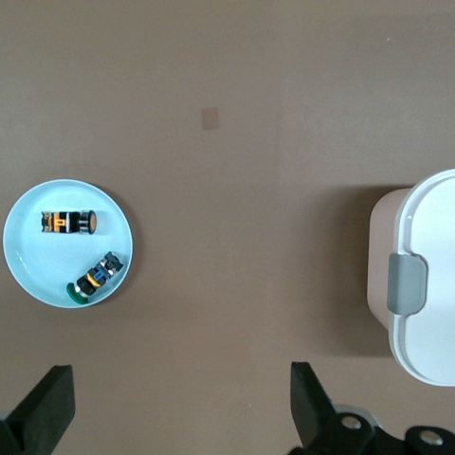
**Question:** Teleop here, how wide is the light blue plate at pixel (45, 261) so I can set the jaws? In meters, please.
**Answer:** 0.186 meters

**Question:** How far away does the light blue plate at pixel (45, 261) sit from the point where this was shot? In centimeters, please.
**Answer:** 54.2 centimeters

